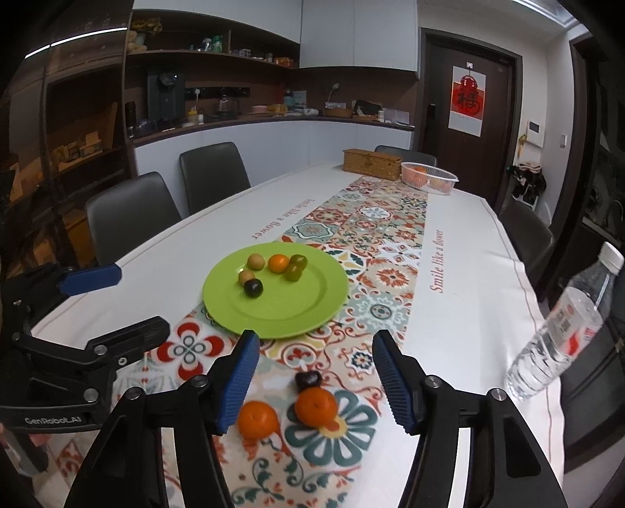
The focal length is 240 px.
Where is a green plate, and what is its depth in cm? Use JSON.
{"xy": [289, 309], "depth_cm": 32.8}
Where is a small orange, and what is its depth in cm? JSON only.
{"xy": [315, 404], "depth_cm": 19.4}
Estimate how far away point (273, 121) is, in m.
1.43
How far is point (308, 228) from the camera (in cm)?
54.0
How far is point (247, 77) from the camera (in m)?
1.48
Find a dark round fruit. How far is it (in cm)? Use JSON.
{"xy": [252, 288], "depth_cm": 33.4}
